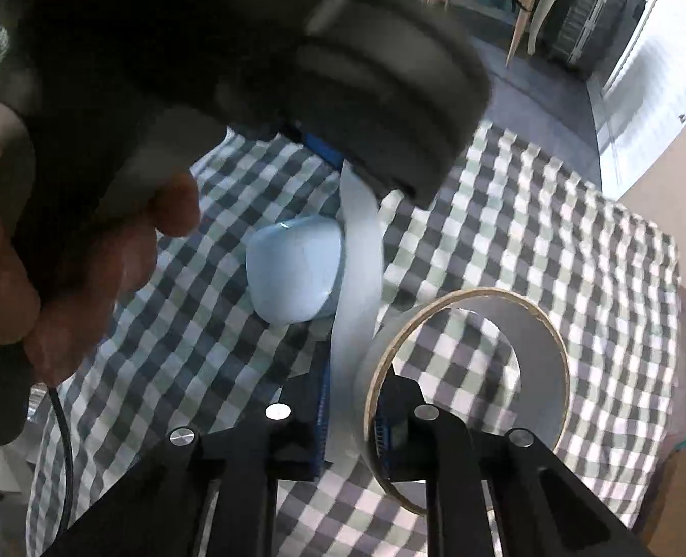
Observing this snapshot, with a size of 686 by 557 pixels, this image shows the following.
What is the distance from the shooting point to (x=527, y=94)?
3.322ft

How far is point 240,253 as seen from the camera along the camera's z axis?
16.3 centimetres

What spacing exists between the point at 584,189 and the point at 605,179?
1038mm

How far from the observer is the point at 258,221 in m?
0.17

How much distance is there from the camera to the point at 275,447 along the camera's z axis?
70 mm

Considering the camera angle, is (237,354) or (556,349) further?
(237,354)

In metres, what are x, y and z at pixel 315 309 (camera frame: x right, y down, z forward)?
(-0.013, 0.014, 0.144)

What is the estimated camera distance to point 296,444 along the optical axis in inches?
2.81

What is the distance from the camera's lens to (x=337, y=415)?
124mm

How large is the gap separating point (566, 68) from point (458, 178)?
1.94 meters

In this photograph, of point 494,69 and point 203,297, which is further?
point 494,69

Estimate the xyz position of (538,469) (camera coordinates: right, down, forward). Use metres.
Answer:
(0.047, 0.047, 0.054)

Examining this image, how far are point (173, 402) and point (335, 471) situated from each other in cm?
8.7

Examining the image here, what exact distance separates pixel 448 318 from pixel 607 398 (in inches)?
4.67

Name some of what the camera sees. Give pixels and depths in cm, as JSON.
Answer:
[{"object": "white tape roll", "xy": [476, 366], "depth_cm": 14.1}, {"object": "pale blue rounded case", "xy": [295, 274], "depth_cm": 14.4}]

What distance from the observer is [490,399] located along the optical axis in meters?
0.13

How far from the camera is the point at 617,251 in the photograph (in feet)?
0.53

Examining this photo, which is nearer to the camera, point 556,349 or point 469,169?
point 556,349
